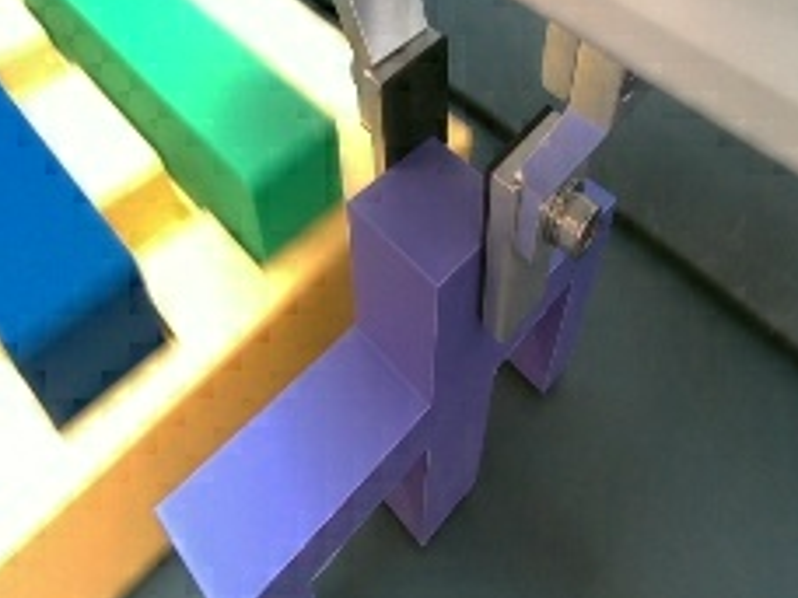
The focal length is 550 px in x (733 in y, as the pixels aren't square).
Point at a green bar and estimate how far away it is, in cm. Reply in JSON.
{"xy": [253, 152], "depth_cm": 17.9}
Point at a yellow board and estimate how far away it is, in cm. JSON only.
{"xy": [75, 526], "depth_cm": 15.8}
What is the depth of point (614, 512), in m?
0.21
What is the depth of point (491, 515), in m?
0.21
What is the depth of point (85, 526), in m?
0.16
